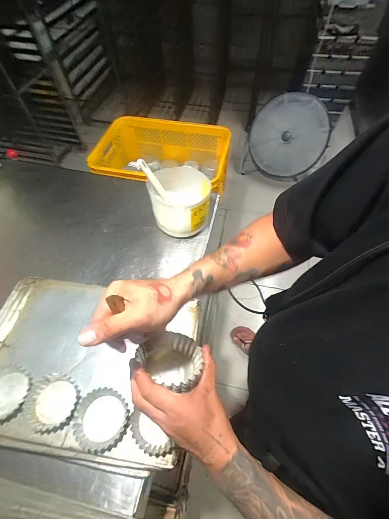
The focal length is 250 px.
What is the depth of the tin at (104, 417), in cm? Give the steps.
Opposite edges: (100, 387), (100, 453)
Real span ~ 12.8 cm
Apparent span = 453 - 387 = 66 px
Depth = focal length * real span / apparent span = 250 * 12.8 / 66 = 48.5 cm
